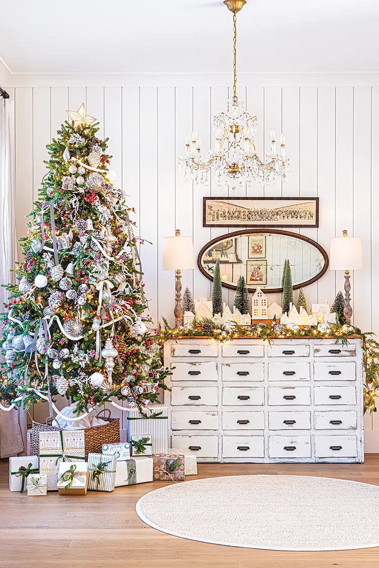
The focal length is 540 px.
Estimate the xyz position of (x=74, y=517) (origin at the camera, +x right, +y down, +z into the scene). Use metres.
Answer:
(-0.64, 1.28, 2.98)

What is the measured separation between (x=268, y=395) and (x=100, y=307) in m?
1.45

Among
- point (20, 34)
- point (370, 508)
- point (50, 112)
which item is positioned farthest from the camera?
point (50, 112)

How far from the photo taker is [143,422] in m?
3.76

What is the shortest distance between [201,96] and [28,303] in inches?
89.2

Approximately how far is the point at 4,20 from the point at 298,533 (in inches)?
139

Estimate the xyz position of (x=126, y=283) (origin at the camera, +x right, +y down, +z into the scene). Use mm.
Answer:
(-429, -3, 3664)

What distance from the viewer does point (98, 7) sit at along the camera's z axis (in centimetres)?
336

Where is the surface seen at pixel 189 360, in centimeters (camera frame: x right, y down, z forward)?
(0, 57, 403)

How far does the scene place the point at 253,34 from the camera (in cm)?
372

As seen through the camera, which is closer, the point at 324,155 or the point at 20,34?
the point at 20,34

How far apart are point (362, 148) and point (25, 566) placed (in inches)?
152

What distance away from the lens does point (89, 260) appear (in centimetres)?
348

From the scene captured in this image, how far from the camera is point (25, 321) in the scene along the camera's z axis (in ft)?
11.5

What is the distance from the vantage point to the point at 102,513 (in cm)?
303

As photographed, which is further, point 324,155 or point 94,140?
point 324,155

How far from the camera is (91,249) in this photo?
3.49 m

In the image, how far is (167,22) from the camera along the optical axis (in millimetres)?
3557

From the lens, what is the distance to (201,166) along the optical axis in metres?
3.14

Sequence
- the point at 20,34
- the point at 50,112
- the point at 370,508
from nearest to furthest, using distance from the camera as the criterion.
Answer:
the point at 370,508 < the point at 20,34 < the point at 50,112

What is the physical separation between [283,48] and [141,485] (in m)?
3.22

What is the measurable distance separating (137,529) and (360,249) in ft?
8.63
